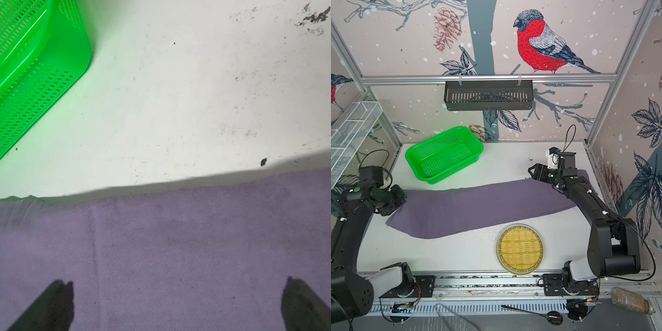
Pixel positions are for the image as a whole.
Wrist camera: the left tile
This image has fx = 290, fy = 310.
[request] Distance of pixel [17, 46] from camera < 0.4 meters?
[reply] No.
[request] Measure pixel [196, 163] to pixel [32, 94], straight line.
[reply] 0.258 meters.
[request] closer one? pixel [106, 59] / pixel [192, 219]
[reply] Pixel [192, 219].
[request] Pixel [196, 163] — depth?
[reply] 0.289 meters.
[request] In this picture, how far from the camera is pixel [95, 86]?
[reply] 0.406 meters.
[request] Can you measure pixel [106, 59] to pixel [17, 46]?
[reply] 0.266 meters.
